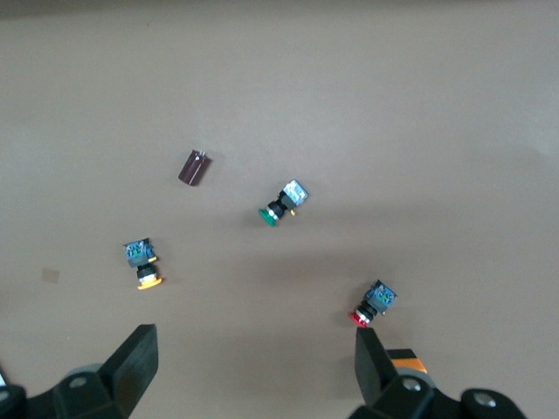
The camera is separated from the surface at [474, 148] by 53.1 centimetres.
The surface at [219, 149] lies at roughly 54.4 centimetres from the camera.
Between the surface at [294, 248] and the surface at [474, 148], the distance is 32.7 centimetres.
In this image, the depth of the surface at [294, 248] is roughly 56.0 centimetres.
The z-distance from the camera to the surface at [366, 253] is 55.7 centimetres.
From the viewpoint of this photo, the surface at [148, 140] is 54.5 centimetres away.
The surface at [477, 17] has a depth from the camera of 50.7 centimetres.
